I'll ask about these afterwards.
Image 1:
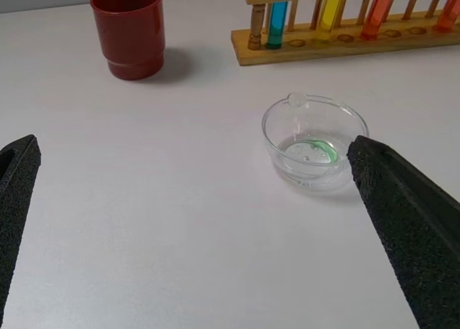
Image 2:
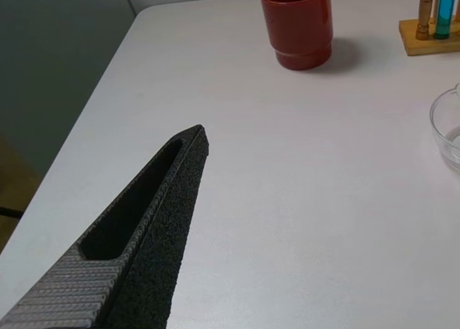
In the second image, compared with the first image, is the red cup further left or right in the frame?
right

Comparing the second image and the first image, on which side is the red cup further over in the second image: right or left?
right

